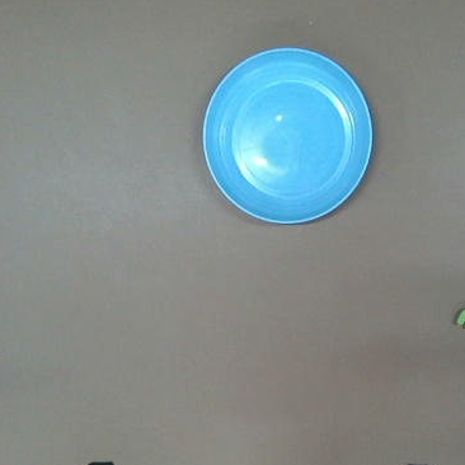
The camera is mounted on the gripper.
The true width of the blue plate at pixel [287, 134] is 19.9 cm.
